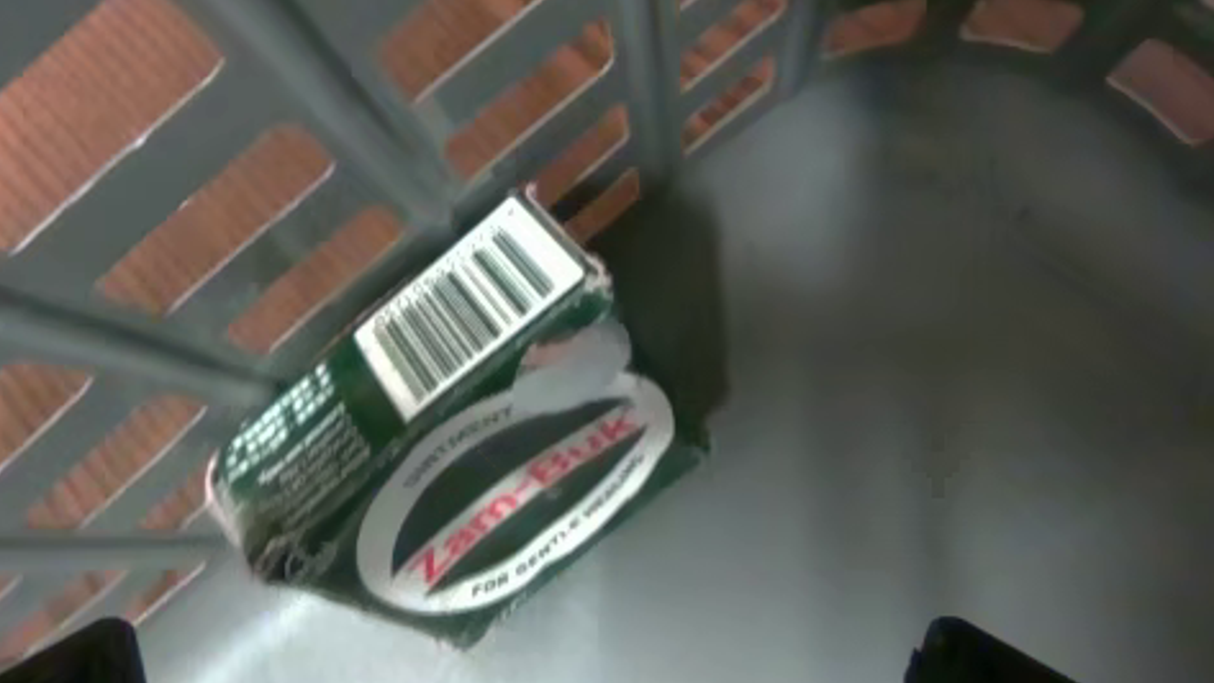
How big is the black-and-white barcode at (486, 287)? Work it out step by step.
True span ≈ 2.9 cm
Edges: (378, 376), (551, 235)
Span in pixels = sqrt((551 - 378)^2 + (376 - 235)^2) = 223 px
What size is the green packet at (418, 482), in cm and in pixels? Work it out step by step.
True span ≈ 5.8 cm
Edges: (296, 585), (618, 317)
Span in pixels = sqrt((618 - 296)^2 + (585 - 317)^2) = 419 px
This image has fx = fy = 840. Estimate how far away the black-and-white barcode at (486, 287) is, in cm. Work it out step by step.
Distance from the camera = focal length * true span / span in pixels = 840 * 2.9 / 223 = 10.9 cm
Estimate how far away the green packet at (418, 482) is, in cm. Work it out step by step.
Distance from the camera = focal length * true span / span in pixels = 840 * 5.8 / 419 = 11.6 cm
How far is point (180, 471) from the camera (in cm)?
11.8
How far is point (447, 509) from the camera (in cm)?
12.4
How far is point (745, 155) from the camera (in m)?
0.16
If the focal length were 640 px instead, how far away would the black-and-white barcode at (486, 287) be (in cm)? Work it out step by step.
Distance from the camera = focal length * true span / span in pixels = 640 * 2.9 / 223 = 8.3 cm
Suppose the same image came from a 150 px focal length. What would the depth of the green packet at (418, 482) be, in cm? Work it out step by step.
Distance from the camera = focal length * true span / span in pixels = 150 * 5.8 / 419 = 2.1 cm
